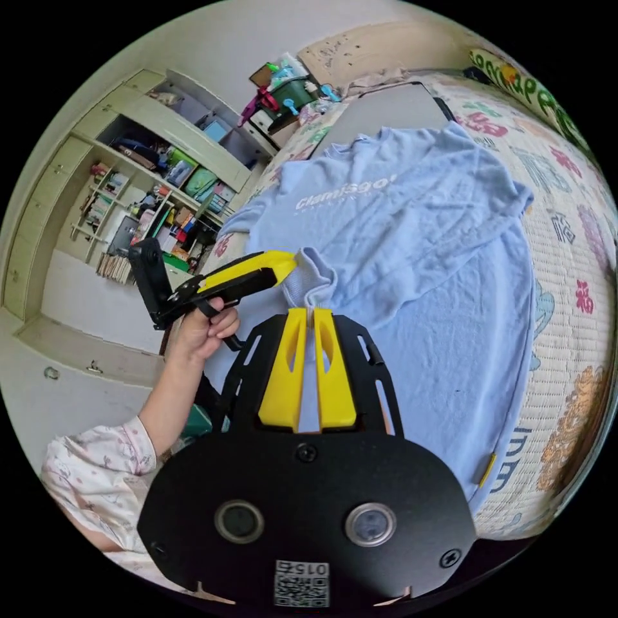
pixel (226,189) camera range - 3.2 metres.
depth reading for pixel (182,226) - 3.0 metres.
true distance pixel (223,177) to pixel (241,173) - 0.5 metres.
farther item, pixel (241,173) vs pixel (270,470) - Pixel (241,173).
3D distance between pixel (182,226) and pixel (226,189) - 1.3 metres.
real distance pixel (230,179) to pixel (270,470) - 4.6 metres.
